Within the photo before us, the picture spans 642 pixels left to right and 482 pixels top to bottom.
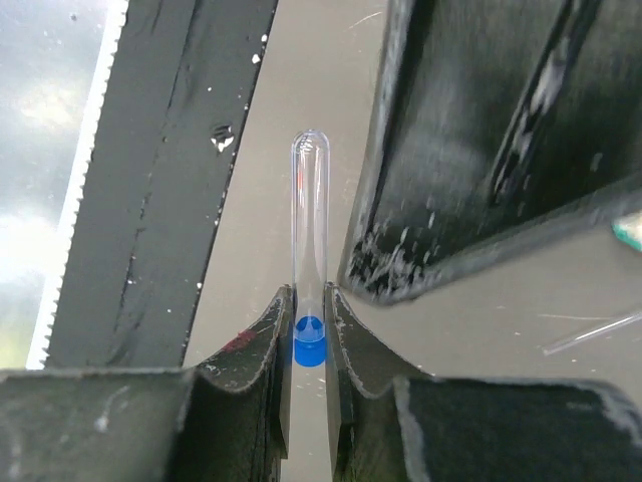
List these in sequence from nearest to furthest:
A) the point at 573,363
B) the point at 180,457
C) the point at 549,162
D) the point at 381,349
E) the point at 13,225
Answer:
the point at 180,457, the point at 549,162, the point at 381,349, the point at 573,363, the point at 13,225

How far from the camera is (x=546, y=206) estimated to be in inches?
2.48

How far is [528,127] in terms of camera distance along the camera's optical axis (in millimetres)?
61

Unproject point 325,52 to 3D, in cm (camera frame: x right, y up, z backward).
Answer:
(0.4, 14.9, -30.5)

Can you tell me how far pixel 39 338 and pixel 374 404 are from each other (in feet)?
1.257

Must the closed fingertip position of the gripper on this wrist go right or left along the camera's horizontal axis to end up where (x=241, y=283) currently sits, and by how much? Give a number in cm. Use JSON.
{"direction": "left", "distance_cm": 6.1}

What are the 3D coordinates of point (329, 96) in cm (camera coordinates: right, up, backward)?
(0.7, 11.5, -30.6)

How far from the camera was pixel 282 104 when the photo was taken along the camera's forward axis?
0.309 m

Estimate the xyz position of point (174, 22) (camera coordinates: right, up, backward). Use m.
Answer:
(-0.116, 0.175, -0.308)

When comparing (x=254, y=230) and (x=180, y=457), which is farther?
(x=254, y=230)

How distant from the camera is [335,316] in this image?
4.36 inches

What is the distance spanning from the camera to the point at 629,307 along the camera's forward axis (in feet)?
0.974

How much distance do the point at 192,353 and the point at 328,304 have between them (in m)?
0.240

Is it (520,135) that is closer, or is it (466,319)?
(520,135)

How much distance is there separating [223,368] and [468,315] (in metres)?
0.268

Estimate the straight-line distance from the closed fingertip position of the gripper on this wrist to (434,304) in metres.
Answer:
0.186

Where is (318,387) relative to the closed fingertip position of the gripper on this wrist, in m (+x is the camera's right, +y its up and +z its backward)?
(0.002, -0.096, -0.170)

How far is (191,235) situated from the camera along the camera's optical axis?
0.318 metres

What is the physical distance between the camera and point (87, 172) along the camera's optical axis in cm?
31.9

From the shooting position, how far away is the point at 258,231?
1.036 ft

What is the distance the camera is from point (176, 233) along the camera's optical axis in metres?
0.318

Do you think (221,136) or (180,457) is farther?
(221,136)

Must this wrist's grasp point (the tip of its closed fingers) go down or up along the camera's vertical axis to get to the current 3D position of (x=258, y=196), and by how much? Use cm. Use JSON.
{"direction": "up", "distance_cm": 5.8}

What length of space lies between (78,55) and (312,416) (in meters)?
0.349

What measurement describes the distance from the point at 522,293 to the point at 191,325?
26.5 centimetres

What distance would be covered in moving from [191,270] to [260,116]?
0.444 ft

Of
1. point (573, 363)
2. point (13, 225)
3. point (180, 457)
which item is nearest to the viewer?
point (180, 457)
